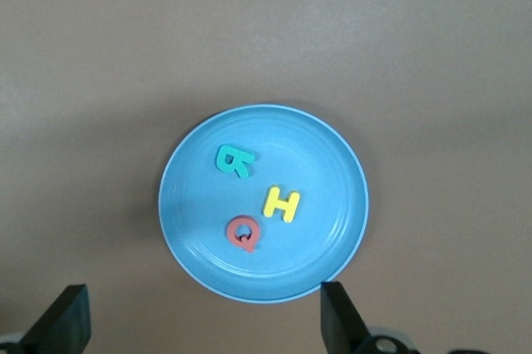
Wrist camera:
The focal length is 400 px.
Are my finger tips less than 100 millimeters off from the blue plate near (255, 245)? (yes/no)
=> no
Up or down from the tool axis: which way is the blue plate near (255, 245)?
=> down
